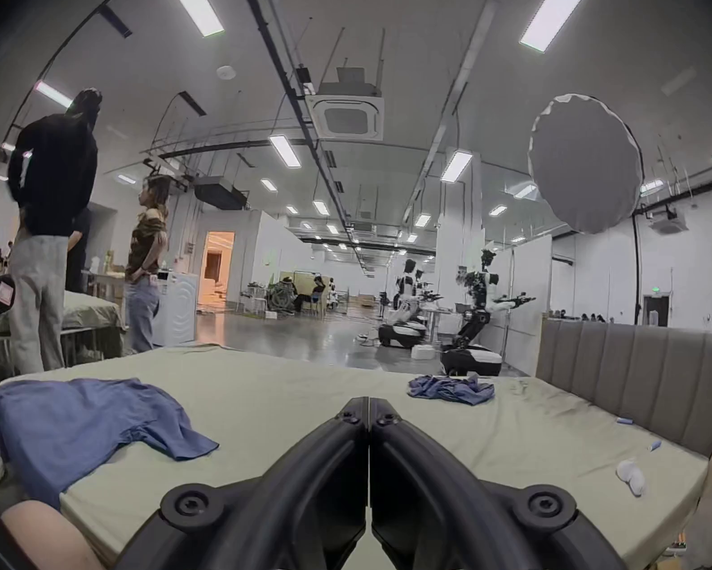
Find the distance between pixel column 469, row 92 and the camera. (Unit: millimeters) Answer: 3997 mm
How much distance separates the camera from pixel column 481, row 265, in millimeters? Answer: 2890 mm
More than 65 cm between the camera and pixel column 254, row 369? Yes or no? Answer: yes
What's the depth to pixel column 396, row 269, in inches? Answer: 327.3 in
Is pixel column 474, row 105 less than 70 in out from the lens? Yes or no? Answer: no
